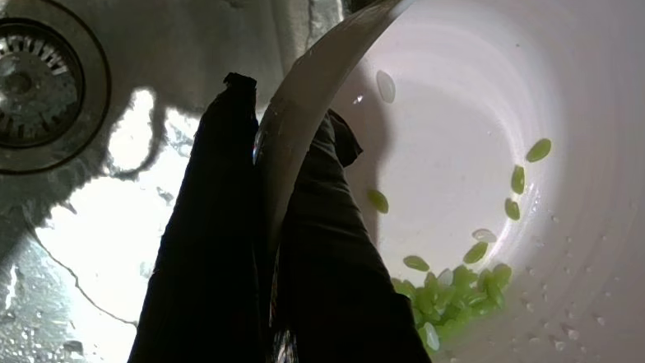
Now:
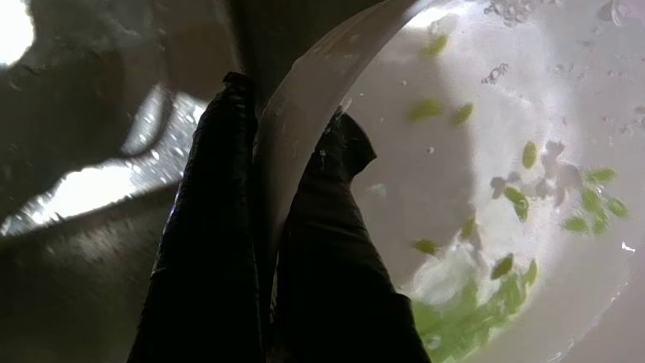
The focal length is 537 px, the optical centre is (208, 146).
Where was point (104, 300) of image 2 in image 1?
out of view
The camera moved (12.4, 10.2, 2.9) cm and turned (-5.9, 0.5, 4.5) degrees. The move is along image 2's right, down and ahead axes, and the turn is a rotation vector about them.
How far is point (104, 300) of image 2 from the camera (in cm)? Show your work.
Match in image 1: out of view, so can't triangulate
Depth by eye ≈ 40.1 cm
